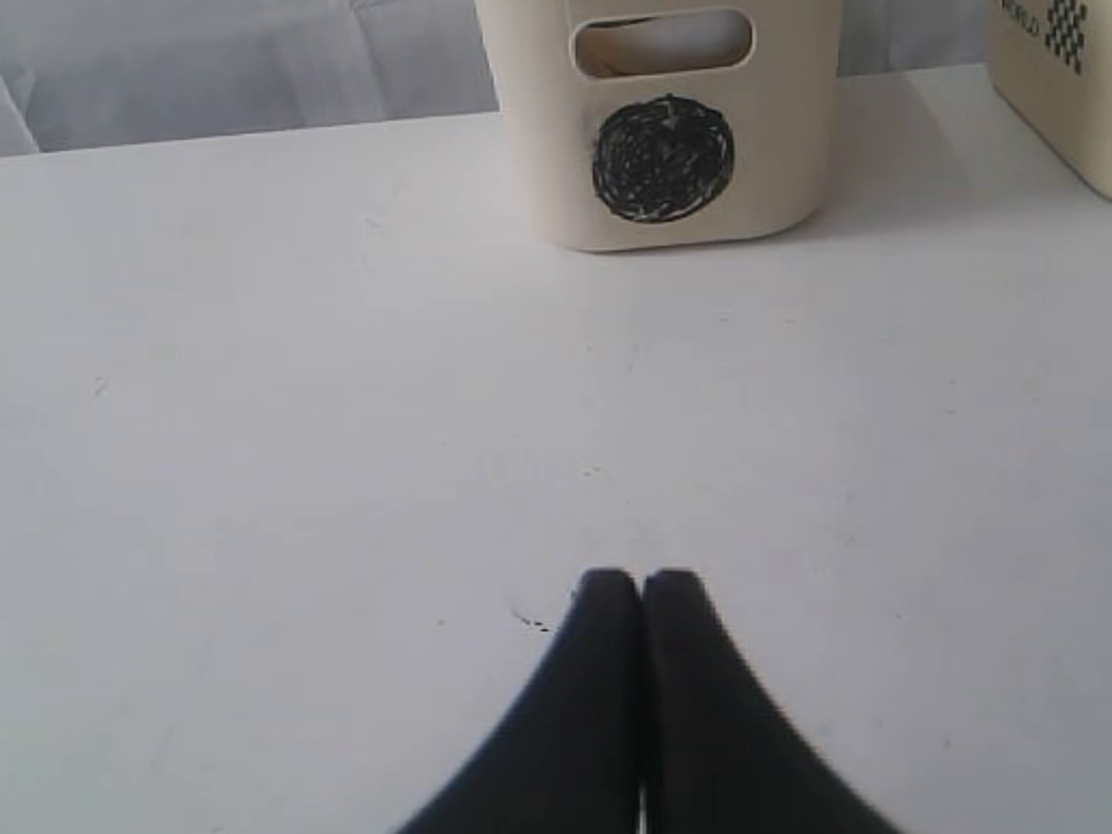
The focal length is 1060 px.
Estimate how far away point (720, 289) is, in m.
0.496
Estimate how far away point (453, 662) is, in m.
0.324
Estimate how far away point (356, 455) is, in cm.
41.5
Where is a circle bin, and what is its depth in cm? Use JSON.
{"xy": [664, 89], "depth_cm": 47.0}
